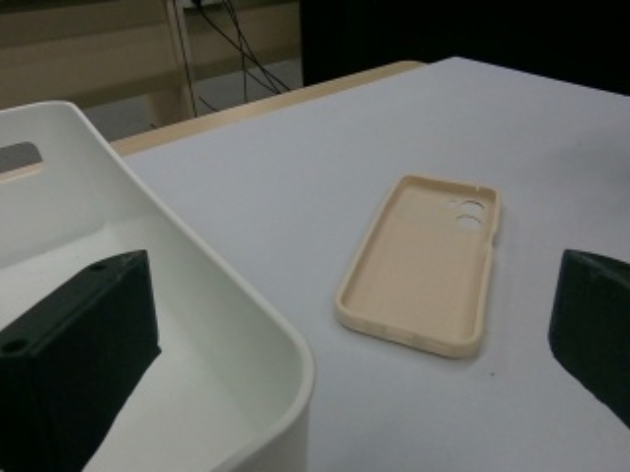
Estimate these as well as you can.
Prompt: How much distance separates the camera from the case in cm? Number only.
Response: 28.9

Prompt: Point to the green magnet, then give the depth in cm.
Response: not in this picture

